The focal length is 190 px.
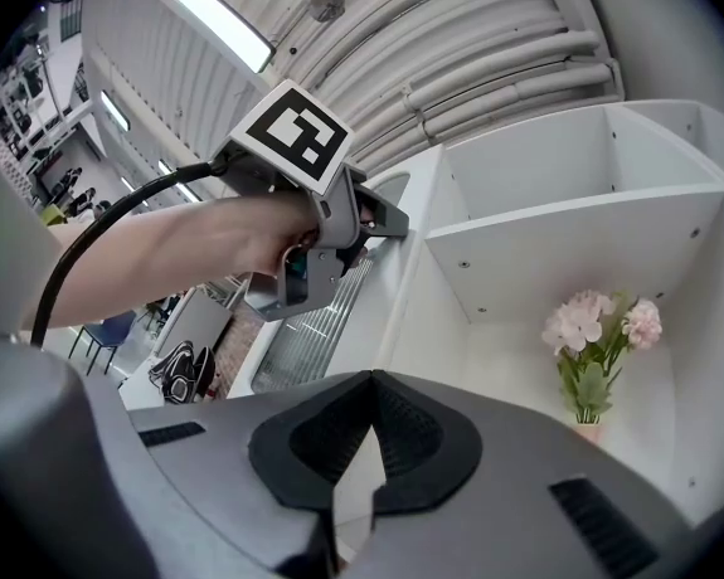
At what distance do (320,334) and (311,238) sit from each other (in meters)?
0.133

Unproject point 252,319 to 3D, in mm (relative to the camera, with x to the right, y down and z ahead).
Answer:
(-976, 272, 1577)

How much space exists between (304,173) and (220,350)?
2.338 meters

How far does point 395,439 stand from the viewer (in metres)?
0.082

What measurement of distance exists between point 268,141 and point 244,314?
2.174 meters

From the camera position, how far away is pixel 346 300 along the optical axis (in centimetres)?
23.0

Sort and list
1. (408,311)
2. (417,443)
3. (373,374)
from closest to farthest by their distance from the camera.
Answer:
1. (417,443)
2. (373,374)
3. (408,311)

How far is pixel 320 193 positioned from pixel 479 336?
367 millimetres

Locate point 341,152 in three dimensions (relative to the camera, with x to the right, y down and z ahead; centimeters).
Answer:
(-1.4, -9.2, 11.0)

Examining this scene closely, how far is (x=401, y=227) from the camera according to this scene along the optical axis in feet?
0.651

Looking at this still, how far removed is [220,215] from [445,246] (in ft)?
0.741

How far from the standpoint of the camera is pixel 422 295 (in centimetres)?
20.9

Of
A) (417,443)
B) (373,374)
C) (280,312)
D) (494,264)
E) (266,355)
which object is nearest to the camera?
(417,443)

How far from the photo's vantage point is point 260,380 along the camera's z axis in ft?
0.849

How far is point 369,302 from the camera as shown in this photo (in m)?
0.194

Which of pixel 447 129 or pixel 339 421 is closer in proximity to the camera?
pixel 339 421

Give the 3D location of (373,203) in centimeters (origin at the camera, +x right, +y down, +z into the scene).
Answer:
(1.0, -7.7, 16.0)

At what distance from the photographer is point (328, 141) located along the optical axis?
0.337 ft

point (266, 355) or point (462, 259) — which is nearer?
point (462, 259)

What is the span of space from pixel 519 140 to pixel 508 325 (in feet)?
1.297

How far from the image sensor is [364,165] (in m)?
1.065

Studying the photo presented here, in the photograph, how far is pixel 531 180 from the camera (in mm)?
313

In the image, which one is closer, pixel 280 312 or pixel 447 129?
pixel 280 312
